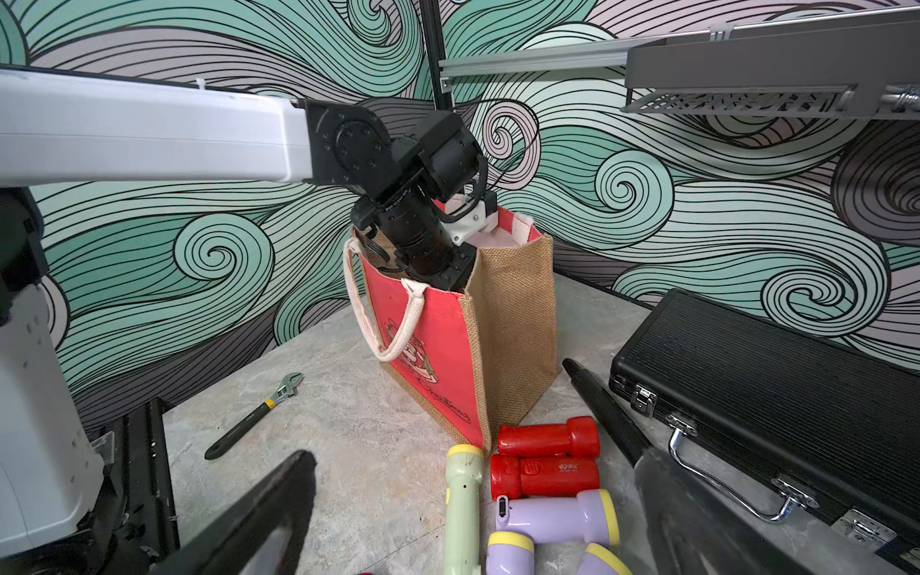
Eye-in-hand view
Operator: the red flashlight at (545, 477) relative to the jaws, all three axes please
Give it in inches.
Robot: right by 3.4, then down by 10.2, then forward by 6.9
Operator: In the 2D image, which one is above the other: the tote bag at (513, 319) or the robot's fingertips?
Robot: the tote bag at (513, 319)
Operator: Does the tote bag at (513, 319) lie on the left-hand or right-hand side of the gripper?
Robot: right
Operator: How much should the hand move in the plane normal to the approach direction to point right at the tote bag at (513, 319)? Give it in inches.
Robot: right by 2.2, then down by 5.3
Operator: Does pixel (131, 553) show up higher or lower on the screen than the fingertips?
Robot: lower
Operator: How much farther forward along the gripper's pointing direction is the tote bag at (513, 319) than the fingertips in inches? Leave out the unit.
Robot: 11.4
